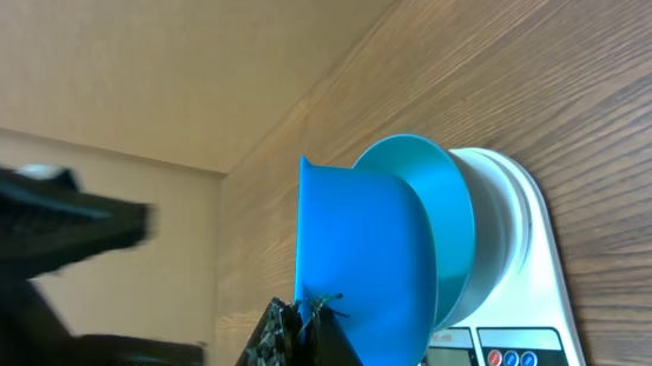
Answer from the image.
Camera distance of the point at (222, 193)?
Its depth is about 103.2 centimeters.

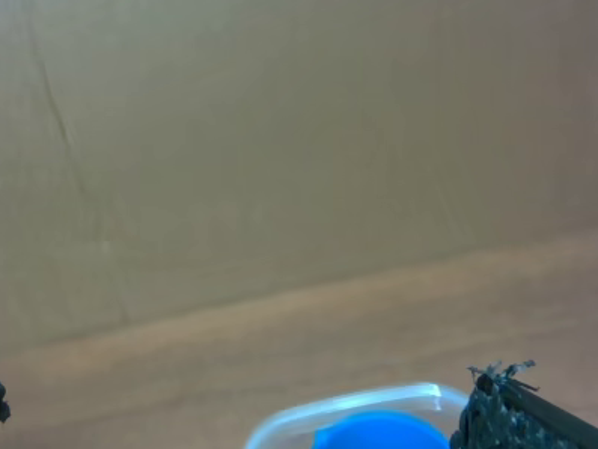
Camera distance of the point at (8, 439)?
Its depth is about 45.1 centimeters.

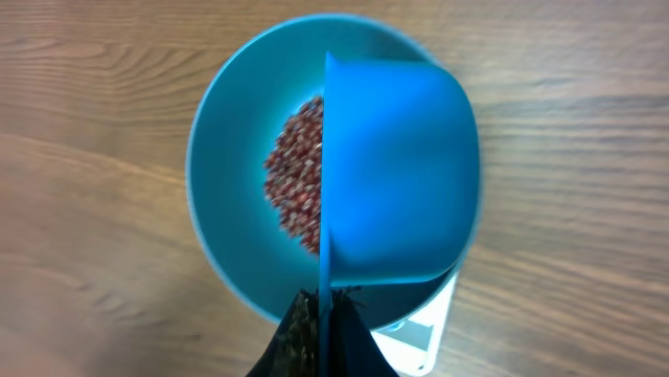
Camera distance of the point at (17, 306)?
Its depth is about 47.2 centimeters.

